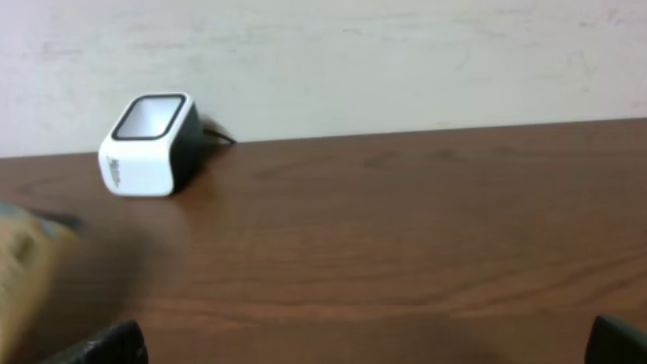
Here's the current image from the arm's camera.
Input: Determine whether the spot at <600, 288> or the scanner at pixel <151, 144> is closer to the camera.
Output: spot at <600, 288>
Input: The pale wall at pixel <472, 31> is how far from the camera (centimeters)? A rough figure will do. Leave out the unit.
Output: 53
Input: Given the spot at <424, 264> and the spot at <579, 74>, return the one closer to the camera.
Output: spot at <424, 264>
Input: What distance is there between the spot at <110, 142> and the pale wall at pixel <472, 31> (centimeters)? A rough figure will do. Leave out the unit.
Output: 45
